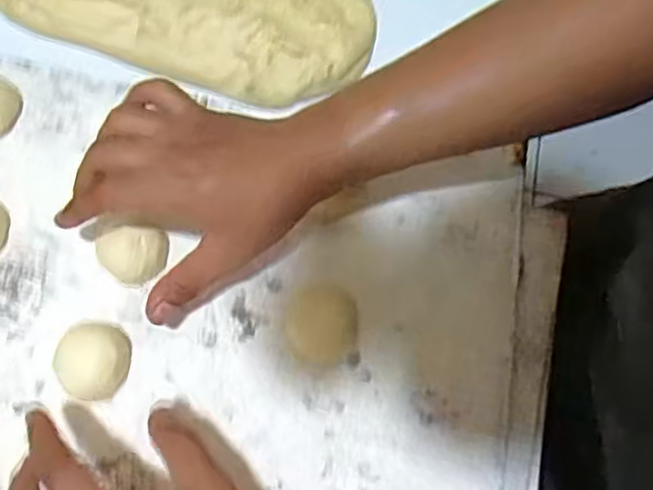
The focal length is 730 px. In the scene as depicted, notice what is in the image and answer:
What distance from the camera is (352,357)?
0.512m

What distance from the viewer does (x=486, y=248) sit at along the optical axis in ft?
1.815

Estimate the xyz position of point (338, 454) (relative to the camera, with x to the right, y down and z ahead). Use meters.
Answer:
(0.006, 0.137, 0.491)

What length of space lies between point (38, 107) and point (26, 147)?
0.109 ft

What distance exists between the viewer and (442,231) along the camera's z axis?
552 millimetres

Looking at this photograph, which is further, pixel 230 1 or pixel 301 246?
pixel 230 1

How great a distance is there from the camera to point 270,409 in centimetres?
48.9

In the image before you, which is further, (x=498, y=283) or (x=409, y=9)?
(x=409, y=9)

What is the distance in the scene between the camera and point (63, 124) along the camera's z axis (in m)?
0.517

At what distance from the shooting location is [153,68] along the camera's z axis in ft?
2.044

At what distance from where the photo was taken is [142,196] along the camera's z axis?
39.8 centimetres

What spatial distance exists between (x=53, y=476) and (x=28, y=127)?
27.2cm

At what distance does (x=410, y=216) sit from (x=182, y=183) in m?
0.208

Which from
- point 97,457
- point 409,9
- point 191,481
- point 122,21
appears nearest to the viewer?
point 191,481

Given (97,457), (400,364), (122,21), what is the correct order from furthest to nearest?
(122,21), (400,364), (97,457)

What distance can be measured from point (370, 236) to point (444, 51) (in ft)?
0.517

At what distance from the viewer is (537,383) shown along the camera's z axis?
0.540m

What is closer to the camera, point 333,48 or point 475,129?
point 475,129

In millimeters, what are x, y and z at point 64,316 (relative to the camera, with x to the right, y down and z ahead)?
(-179, 49, 481)

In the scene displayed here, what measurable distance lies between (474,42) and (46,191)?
0.982 feet

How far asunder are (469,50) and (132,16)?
1.041 ft

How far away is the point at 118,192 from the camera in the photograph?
40.0 cm

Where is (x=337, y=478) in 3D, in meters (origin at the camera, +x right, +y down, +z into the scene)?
(0.005, 0.151, 0.486)
